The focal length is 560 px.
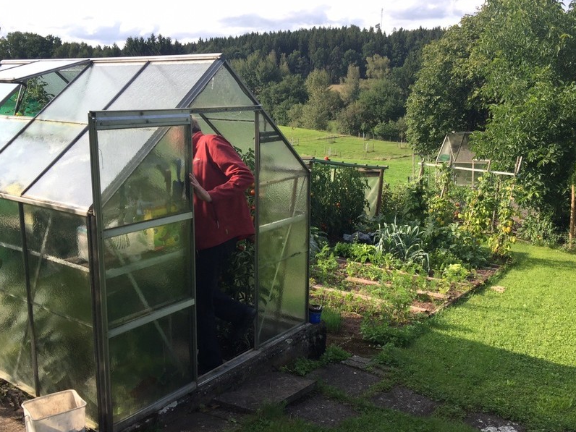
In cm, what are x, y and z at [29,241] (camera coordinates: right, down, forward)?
(-186, 18, 407)

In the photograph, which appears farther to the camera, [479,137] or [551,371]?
[479,137]

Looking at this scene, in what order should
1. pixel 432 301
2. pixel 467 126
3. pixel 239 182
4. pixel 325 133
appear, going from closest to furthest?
pixel 239 182
pixel 432 301
pixel 467 126
pixel 325 133

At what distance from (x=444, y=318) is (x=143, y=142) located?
15.8 ft

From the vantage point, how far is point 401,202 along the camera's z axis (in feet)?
39.2

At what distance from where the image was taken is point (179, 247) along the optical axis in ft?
13.8

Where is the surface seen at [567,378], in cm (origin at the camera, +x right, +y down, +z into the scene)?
(277, 161, 554)

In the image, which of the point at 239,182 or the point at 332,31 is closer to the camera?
the point at 239,182

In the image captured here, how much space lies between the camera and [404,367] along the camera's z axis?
18.6 feet

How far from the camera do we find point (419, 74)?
22699 mm

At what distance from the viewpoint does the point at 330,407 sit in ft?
15.6

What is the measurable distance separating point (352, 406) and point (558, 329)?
138 inches

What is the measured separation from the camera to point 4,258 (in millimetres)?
4393

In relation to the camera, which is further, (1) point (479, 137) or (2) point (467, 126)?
(2) point (467, 126)

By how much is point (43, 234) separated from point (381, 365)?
349 centimetres

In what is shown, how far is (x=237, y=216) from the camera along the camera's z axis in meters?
4.72

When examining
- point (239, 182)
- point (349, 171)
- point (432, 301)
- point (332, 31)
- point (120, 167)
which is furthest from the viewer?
point (332, 31)

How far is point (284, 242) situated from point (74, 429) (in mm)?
2474

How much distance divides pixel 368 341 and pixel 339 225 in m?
4.85

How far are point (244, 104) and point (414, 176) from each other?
11.8 m

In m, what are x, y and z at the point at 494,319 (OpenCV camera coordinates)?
(2.65, 1.33, 7.20)

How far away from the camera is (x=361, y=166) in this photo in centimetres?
1158

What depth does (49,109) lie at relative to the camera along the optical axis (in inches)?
187
